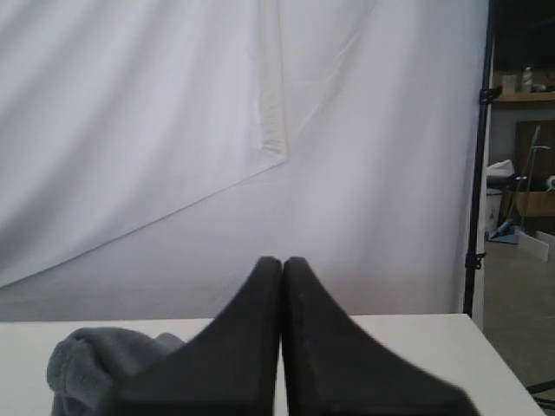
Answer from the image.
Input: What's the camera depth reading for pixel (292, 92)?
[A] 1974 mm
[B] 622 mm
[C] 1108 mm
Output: [C]
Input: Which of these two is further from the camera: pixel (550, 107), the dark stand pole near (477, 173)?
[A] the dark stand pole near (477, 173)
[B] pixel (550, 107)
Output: [B]
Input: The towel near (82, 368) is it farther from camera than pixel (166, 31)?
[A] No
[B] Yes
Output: [A]
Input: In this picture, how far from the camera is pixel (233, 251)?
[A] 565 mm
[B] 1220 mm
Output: [B]
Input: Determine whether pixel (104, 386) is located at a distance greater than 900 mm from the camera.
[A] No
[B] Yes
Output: [A]
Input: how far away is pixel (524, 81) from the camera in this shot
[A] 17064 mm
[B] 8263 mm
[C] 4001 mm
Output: [C]
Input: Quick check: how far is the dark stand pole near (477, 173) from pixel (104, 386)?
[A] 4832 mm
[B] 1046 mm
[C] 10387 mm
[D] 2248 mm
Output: [B]
